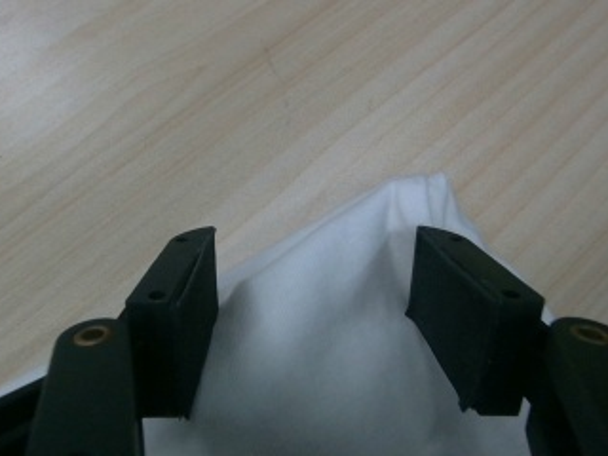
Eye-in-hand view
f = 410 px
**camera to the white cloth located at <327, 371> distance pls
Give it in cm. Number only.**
9.8

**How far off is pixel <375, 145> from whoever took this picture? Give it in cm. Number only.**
14.4

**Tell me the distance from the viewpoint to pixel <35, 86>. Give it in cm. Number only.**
15.3

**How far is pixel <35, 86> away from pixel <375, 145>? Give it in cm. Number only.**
13.2

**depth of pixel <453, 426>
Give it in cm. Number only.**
9.5

